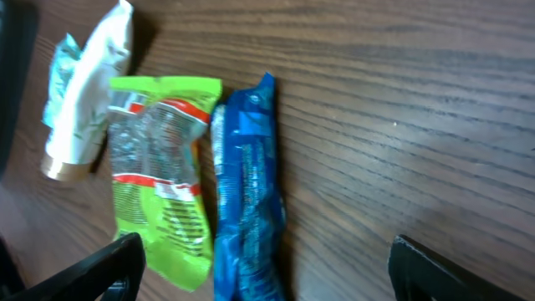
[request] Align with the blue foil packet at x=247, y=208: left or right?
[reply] For alignment with the blue foil packet at x=247, y=208, the direction of travel is left.
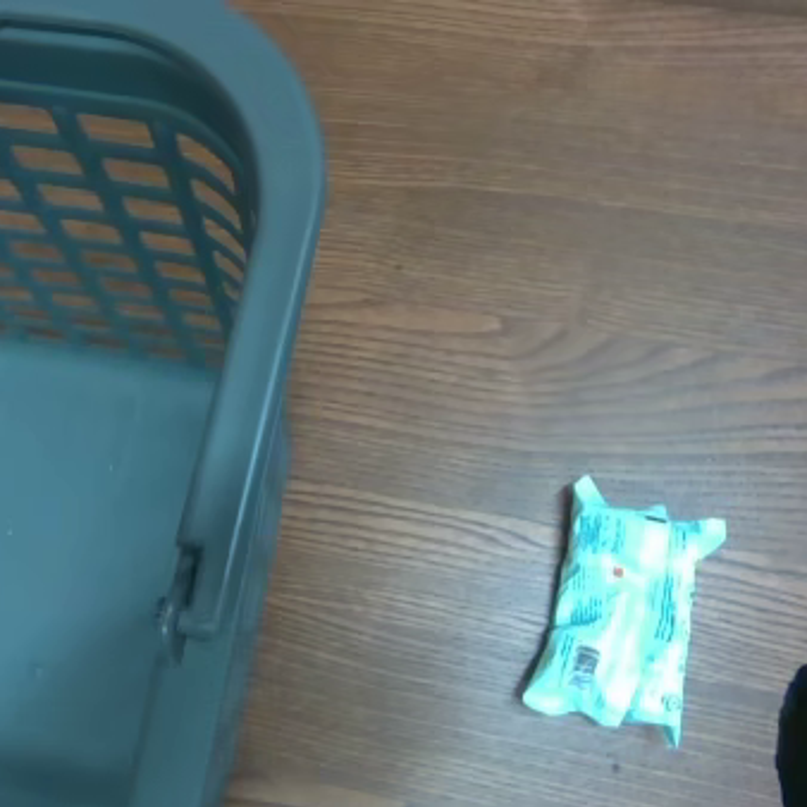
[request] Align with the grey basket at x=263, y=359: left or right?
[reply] For alignment with the grey basket at x=263, y=359, the direction of travel is left.
